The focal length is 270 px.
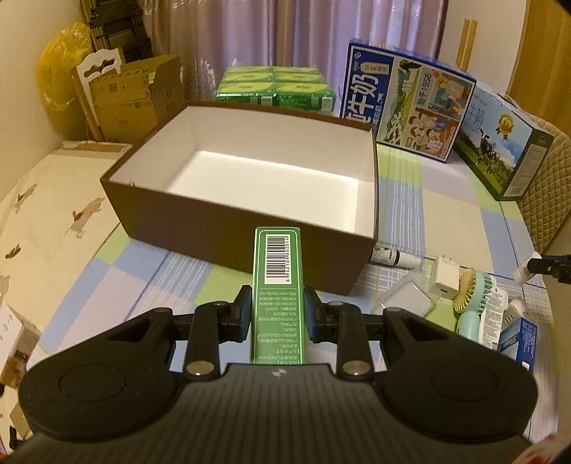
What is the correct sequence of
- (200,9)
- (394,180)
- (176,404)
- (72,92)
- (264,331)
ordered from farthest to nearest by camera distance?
(200,9) → (72,92) → (394,180) → (264,331) → (176,404)

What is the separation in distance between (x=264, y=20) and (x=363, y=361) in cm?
166.0

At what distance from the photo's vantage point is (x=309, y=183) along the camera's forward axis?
1.549 feet

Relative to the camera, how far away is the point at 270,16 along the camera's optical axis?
3.762 feet

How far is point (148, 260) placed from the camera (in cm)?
35.2

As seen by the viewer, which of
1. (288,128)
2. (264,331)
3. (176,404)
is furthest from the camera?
(288,128)

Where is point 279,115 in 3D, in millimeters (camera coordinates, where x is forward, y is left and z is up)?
(431, -1, 190)

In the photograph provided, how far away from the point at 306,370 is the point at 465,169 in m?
0.694

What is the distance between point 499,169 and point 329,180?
41.3cm

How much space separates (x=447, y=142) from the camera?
1.665ft

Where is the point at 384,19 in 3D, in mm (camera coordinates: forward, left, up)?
(982, -544, 1069)

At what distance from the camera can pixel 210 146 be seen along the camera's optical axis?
0.517 m

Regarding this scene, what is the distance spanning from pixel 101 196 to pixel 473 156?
4.013 ft

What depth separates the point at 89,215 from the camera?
2.578 ft

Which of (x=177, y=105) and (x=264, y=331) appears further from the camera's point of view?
(x=177, y=105)

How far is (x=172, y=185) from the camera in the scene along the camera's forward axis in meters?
0.463

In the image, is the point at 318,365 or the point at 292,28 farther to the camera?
the point at 292,28

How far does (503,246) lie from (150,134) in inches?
26.53

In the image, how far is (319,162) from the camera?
0.478 metres

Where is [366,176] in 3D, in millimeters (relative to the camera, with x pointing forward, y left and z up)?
(388, -134, 77)

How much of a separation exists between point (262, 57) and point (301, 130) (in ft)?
4.224

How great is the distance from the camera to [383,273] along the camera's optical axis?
35.2cm
